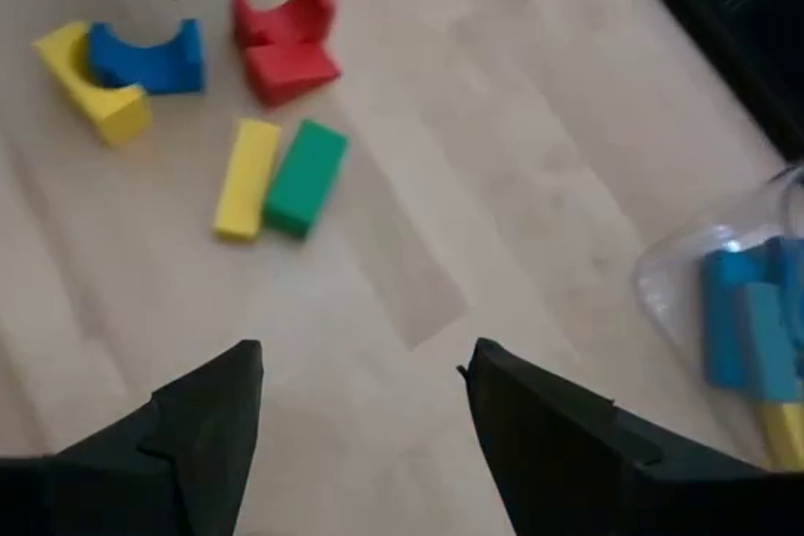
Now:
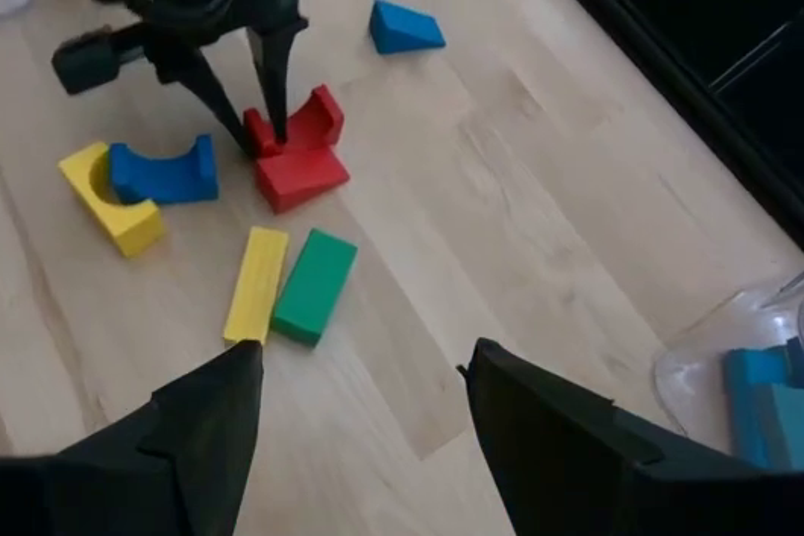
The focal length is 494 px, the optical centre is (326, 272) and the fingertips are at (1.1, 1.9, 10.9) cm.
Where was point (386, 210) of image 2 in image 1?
[378, 108]
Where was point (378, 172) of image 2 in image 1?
[371, 69]
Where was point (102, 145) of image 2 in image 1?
[81, 25]
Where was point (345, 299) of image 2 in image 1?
[335, 190]
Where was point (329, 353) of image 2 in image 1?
[320, 245]
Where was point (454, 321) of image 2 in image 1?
[447, 225]
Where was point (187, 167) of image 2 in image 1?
[172, 55]
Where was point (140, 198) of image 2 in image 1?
[124, 82]
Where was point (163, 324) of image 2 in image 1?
[151, 215]
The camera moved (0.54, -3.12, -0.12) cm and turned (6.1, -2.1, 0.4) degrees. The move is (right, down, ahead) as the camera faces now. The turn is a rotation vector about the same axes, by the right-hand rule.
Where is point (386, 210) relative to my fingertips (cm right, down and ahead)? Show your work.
Same point in image 1: (378, 108)
Lens distortion: small
Corrected for the turn = (378, 108) rotated by (-6.1, 2.1, -0.4) degrees = (394, 164)
Shift in y = 164 - 210 = -46 px
Pixels from centre = 164 - 272 = -108 px
Depth = (focal length * move down - pixels from centre * move ahead) / shift = (494 * (-3.12) - (-108) * (-0.12)) / (-46) = (-1541.28 - 12.96) / (-46) = -1554.24 / (-46) = 33.8 cm
Right of the camera = (x - centre x) * depth / focal length = (386 - 326) * 33.8 / 494 = 4.1 cm
Down from the camera = (y - centre y) * depth / focal length = (210 - 272) * 33.8 / 494 = -4.2 cm
From the fingertips = (right, down, depth) - fingertips = (4.1, -4.2, 33.8) - (1.1, 1.9, 10.9) = (3.0, -6.1, 22.9) cm
Between the fingers? no
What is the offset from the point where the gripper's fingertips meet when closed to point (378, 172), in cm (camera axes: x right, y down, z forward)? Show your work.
Same point in image 1: (371, 69)
Lens distortion: small
Corrected for the turn = (371, 69) rotated by (-6.1, 2.1, -0.4) degrees = (386, 127)
Shift in y = 127 - 172 = -45 px
Pixels from centre = 127 - 272 = -145 px
Depth = (focal length * move down - pixels from centre * move ahead) / shift = (494 * (-3.12) - (-145) * (-0.12)) / (-45) = (-1541.28 - 17.4) / (-45) = -1558.68 / (-45) = 34.6 cm
Right of the camera = (x - centre x) * depth / focal length = (378 - 326) * 34.6 / 494 = 3.6 cm
Down from the camera = (y - centre y) * depth / focal length = (172 - 272) * 34.6 / 494 = -7.0 cm
From the fingertips = (right, down, depth) - fingertips = (3.6, -7.0, 34.6) - (1.1, 1.9, 10.9) = (2.5, -8.9, 23.7) cm
Between the fingers? no
